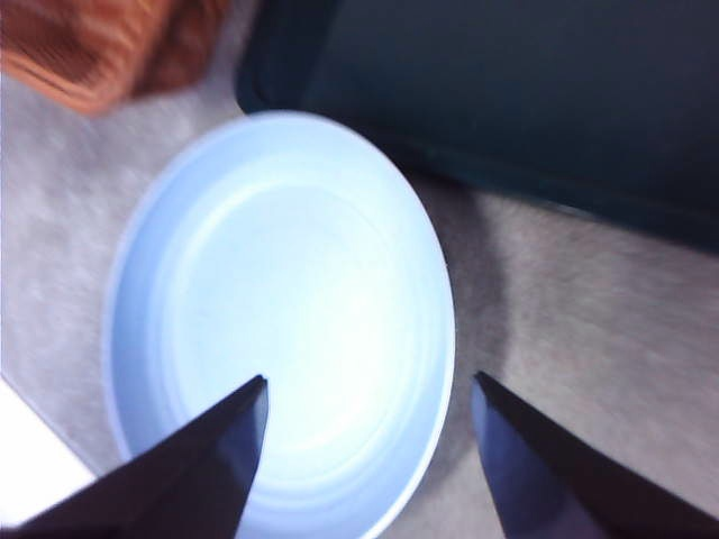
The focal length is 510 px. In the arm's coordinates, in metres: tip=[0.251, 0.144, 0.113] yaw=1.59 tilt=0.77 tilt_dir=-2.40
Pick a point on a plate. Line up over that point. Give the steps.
Plate: pixel (281, 313)
Going straight down, the gripper lands at: (462, 382)
Gap right in the image ≈ -0.099 m
Gap up in the image ≈ 0.029 m
Image right, in the arm's axes = (cos(yaw), sin(yaw)) = (cos(1.59), sin(1.59)) = (-0.019, 1.000)
Image up, in the arm's axes = (-sin(yaw), cos(yaw)) = (-1.000, -0.019)
Move = gap right · image right + gap up · image up = -0.099 · (-0.019, 1.000) + 0.029 · (-1.000, -0.019) = (-0.027, -0.100) m
Target = tip + move = (0.251, 0.144) + (-0.027, -0.100) = (0.224, 0.044) m
Length of the move = √((-0.027)² + (-0.100)²) = 0.104 m
Lined up before the move (within 0.02 m)? 0.104 ≥ 0.02, so no
